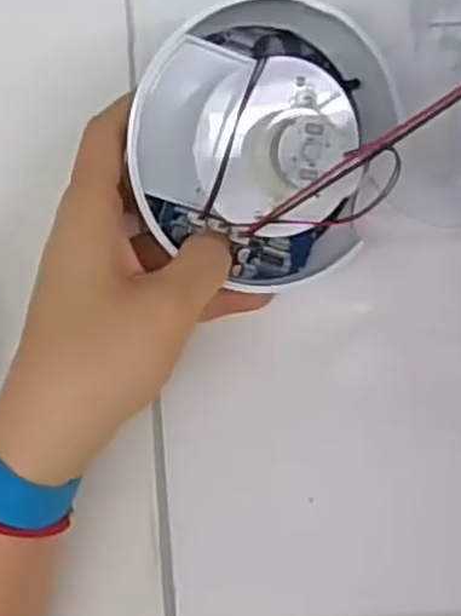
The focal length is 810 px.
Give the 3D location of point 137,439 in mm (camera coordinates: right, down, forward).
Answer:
(-43, 62, 370)

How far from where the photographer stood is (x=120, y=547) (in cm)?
37.2

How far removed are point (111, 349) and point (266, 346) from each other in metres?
0.120

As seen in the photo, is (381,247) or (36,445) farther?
(381,247)

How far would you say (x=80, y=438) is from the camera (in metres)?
0.288

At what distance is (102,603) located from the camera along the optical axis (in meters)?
0.371

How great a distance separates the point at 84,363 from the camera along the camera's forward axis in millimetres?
287

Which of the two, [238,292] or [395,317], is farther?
[395,317]

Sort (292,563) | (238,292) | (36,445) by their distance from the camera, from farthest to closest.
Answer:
(292,563) → (238,292) → (36,445)

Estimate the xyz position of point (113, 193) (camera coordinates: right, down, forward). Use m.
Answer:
(-0.045, -0.042, 0.313)

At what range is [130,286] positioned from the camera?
0.965 ft

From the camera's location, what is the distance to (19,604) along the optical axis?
0.307 meters

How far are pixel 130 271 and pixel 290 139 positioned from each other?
73mm

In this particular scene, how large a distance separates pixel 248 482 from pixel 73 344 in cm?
14.2

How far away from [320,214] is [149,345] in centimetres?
9.0

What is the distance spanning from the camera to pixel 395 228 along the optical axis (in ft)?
1.265

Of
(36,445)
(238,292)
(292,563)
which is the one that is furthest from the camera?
(292,563)

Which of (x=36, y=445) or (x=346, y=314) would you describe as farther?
(x=346, y=314)

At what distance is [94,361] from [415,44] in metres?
0.191

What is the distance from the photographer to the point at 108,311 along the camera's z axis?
0.291 metres

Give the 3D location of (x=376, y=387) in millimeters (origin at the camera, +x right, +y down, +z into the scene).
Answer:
(70, 39, 392)

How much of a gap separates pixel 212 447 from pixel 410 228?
5.36 inches

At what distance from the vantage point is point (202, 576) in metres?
0.377
